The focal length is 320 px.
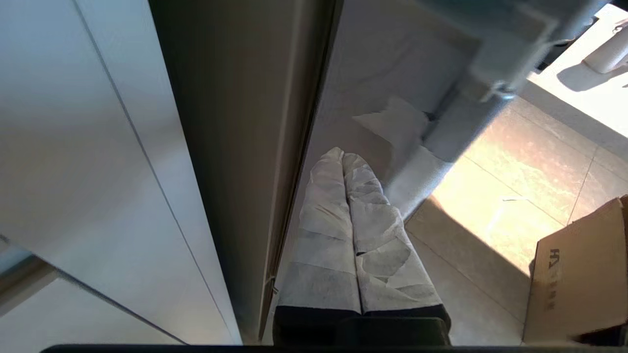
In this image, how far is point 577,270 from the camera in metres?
1.044

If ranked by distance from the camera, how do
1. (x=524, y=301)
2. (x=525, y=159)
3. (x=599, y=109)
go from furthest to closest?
1. (x=525, y=159)
2. (x=524, y=301)
3. (x=599, y=109)

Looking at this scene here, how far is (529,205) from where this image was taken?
4.886ft

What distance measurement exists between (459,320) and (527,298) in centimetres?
31.3

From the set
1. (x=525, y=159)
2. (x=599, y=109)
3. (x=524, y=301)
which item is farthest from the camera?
(x=525, y=159)

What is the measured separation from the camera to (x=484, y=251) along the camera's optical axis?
52.45 inches

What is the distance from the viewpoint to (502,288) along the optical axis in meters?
1.248

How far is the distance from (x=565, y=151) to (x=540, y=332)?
1096 mm

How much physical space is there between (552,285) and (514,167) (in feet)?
2.220

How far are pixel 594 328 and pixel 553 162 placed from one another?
1.032 metres

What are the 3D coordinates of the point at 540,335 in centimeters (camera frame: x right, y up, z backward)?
(78.3, -54.1, -109.1)

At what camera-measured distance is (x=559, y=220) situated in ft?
4.778

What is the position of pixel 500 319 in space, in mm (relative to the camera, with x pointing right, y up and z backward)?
(693, -523, -1176)

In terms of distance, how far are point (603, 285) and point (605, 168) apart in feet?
3.594

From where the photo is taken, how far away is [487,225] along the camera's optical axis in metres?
1.405

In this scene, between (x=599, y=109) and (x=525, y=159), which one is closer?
(x=599, y=109)

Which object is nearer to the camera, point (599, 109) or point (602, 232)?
point (599, 109)

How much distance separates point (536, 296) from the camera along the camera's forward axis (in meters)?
1.189

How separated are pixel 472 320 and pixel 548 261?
1.222 ft

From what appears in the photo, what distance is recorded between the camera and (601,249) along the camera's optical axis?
3.234ft

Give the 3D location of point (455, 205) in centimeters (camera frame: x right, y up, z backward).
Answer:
(64.1, -11.7, -144.7)

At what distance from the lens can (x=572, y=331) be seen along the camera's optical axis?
37.73 inches

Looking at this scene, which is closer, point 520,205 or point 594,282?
point 594,282
